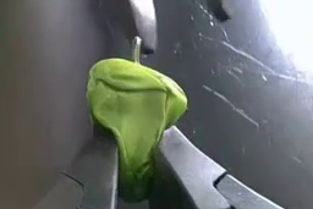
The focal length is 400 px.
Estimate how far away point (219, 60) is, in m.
0.322
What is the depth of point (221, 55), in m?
0.328
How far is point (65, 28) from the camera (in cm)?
37.5
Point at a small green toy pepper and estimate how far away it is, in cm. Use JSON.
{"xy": [135, 103], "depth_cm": 10.0}
